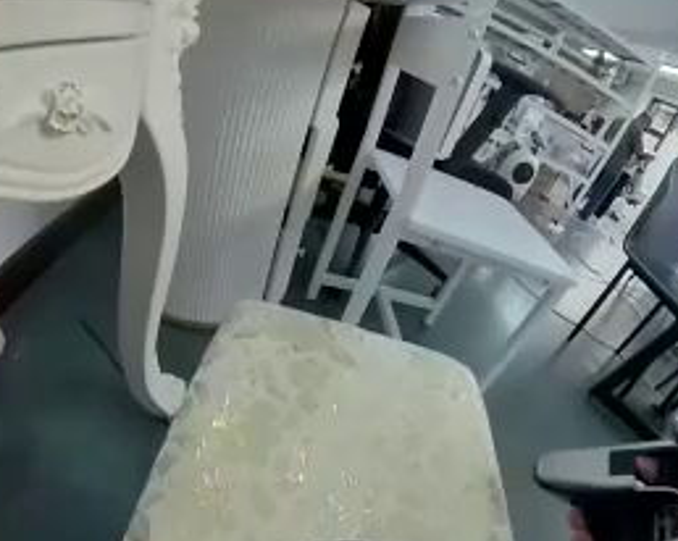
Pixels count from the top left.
> How far away does pixel <111, 521> sit from the point where this was shot?
1: 0.477 m
2: 0.935 m
3: 1.832 m
1
> farther from camera: pixel <124, 269> or pixel <632, 229>?
1: pixel <124, 269>
2: pixel <632, 229>
2
> camera to pixel <237, 132> longer than camera to pixel <513, 153>?
1: No
2: Yes
1
> Not the pixel distance, the real one: how far is pixel <111, 521> from pixel <124, 269>?
1: 0.591 m
2: 0.388 m
2
> I want to know how far pixel <466, 319> is from the camera.
1: 1.318 m
2: 0.775 m
1
> From the viewpoint of this shot, is pixel <379, 269> under 0.48 m away?
1: No
2: Yes
1
